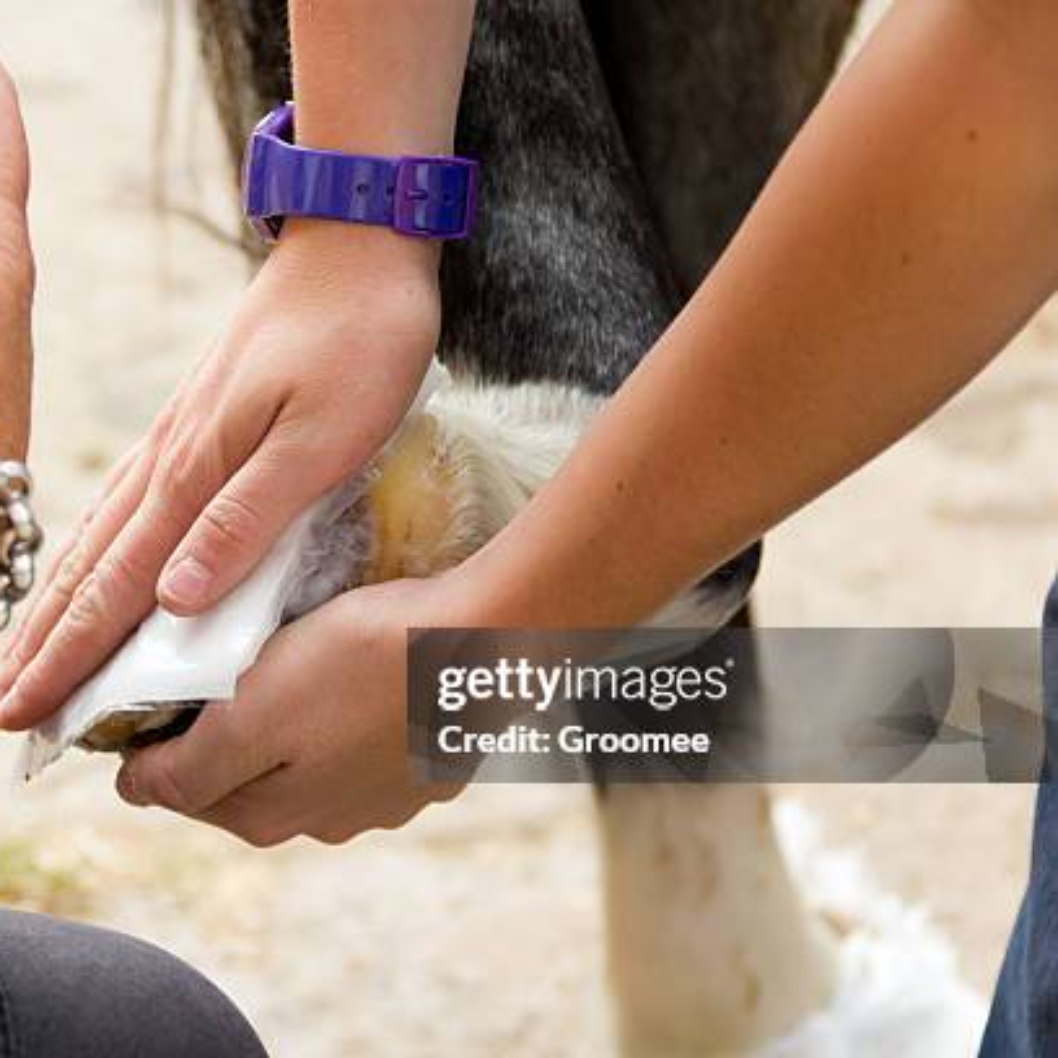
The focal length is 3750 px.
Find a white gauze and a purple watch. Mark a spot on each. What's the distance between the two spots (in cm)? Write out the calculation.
White gauze: at (224, 628), depth ≈ 99.0 cm
Purple watch: at (353, 188), depth ≈ 102.0 cm
Difference in the image plane ≈ 12.4 cm
Depth difference = 102.0 − 99.0 = 3.0 cm
Distance = √(difference in the image plane² + depth difference²) = √(12.4² + 3.0²) = 12.8 cm
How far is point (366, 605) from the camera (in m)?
0.993
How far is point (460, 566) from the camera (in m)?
0.988
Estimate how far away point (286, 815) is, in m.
1.027
